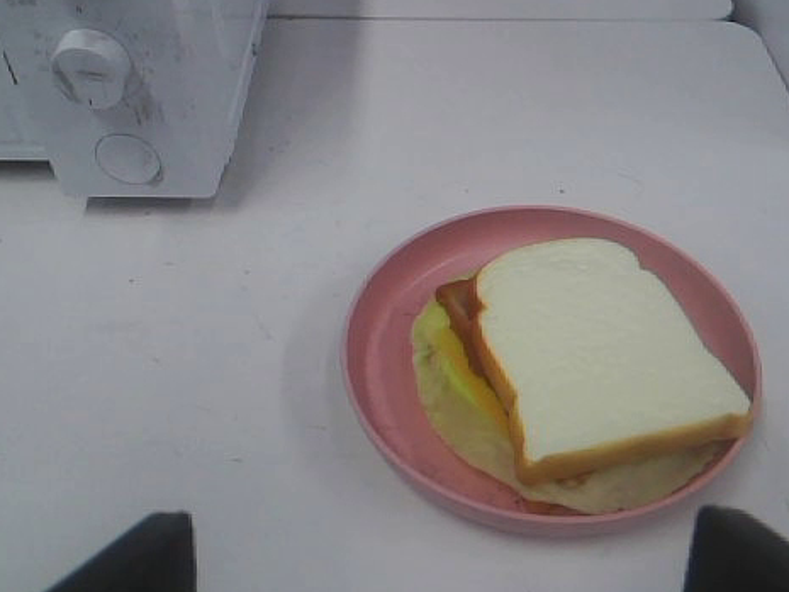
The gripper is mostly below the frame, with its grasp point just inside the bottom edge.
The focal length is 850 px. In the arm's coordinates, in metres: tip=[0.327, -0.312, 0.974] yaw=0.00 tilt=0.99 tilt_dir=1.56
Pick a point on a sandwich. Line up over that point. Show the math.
Sandwich: pixel (586, 370)
Going straight down, the gripper lands: below the picture
Offset right in the picture ~ 0.077 m
Offset up in the picture ~ 0.176 m
Picture right, in the arm's axes = (cos(yaw), sin(yaw)) = (cos(0.00), sin(0.00)) = (1.000, 0.000)
Picture up, in the arm's axes = (-sin(yaw), cos(yaw)) = (0.000, 1.000)
Move = offset right * picture right + offset up * picture up = 0.077 * (1.000, 0.000) + 0.176 * (0.000, 1.000) = (0.077, 0.176) m
New position = tip + move = (0.327, -0.312) + (0.077, 0.176) = (0.404, -0.136) m
Distance to move = sqrt(0.077**2 + 0.176**2) = 0.192 m
Lined up before the move (within 0.02 m)? 0.192 >= 0.02, so no
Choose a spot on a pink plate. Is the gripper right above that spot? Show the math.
Pink plate: pixel (391, 374)
Going straight down, the gripper lands: below the picture
Offset right in the picture ~ -0.014 m
Offset up in the picture ~ 0.206 m
Picture right, in the arm's axes = (cos(yaw), sin(yaw)) = (cos(0.00), sin(0.00)) = (1.000, 0.000)
Picture up, in the arm's axes = (-sin(yaw), cos(yaw)) = (0.000, 1.000)
Move = offset right * picture right + offset up * picture up = -0.014 * (1.000, 0.000) + 0.206 * (0.000, 1.000) = (-0.014, 0.206) m
New position = tip + move = (0.327, -0.312) + (-0.014, 0.206) = (0.313, -0.106) m
Distance to move = sqrt((-0.014)**2 + 0.206**2) = 0.206 m
Lined up (within 0.02 m)? 0.206 >= 0.02, so no
